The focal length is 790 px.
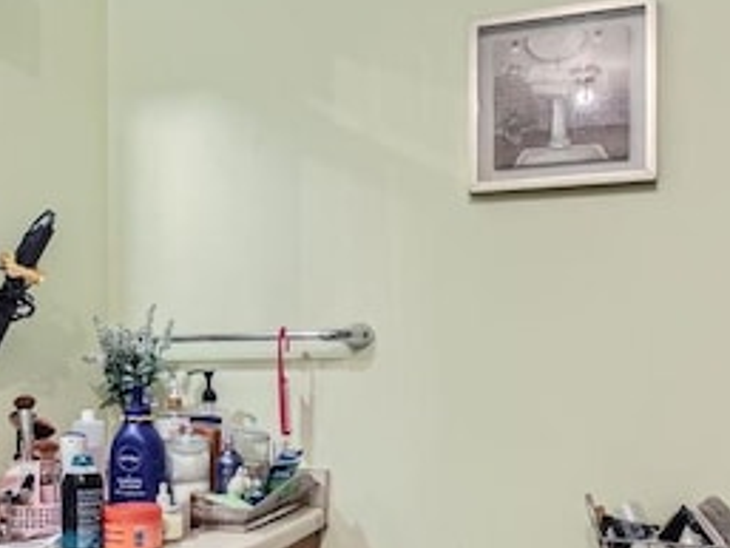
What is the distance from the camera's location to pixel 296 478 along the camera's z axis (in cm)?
155

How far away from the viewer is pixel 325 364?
5.47 ft

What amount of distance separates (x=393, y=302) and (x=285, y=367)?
27cm

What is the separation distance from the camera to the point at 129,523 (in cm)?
117

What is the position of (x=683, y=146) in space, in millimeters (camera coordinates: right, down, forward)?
(574, -220, 1543)

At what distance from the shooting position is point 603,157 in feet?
5.12

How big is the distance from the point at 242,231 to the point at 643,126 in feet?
2.70

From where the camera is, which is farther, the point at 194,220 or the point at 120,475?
the point at 194,220

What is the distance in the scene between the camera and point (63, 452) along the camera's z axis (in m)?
1.26

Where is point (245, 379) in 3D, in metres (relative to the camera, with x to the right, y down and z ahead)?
(-0.27, 0.24, 1.72)

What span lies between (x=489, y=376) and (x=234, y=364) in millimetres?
556

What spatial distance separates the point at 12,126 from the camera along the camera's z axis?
1588mm

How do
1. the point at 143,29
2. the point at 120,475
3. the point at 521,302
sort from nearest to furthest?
1. the point at 120,475
2. the point at 521,302
3. the point at 143,29

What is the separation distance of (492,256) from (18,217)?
37.3 inches

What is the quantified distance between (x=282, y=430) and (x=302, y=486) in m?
0.14

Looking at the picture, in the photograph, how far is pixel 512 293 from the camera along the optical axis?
1.59 m

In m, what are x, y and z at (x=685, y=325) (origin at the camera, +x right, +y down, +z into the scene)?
(0.58, 0.10, 1.50)

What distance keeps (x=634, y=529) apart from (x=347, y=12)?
1.17 m

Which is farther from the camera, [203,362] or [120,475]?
[203,362]

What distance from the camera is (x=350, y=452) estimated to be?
1627 mm

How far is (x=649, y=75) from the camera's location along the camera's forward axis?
1.55 metres

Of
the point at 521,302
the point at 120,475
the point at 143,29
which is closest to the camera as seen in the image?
the point at 120,475
